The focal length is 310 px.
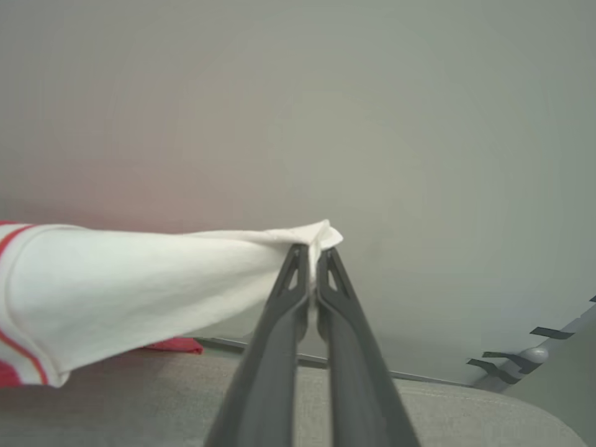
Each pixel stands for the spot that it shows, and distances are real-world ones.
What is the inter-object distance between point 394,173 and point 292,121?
4.40 inches

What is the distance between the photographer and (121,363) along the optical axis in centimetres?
26.4

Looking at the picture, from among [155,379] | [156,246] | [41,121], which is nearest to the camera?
[156,246]

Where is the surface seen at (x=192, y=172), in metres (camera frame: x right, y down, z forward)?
(-0.107, -0.052, 0.311)

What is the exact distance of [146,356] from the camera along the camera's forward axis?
277mm

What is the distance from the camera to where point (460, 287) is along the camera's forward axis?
0.401 meters

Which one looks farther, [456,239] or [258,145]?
[456,239]

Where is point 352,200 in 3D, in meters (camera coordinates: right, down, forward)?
(0.059, -0.024, 0.322)

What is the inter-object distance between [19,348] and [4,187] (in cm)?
29.3

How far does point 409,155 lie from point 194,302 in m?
0.232

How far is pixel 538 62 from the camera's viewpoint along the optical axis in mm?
226

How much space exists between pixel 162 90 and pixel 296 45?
0.395 ft

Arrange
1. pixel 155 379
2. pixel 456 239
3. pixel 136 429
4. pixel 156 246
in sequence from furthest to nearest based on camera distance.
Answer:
1. pixel 456 239
2. pixel 155 379
3. pixel 136 429
4. pixel 156 246

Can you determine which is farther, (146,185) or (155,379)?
(146,185)

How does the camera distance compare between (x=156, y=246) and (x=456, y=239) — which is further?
(x=456, y=239)

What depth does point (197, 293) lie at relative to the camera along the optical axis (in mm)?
141

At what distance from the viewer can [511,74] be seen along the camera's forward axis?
23.4 cm

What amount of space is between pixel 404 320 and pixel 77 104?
478 mm

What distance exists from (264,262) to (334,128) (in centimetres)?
18.0

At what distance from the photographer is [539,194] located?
30.2cm

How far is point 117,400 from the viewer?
0.233 m

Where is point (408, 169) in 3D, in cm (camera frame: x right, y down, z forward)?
(10.8, -5.3, 29.4)

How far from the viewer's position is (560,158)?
0.275 meters
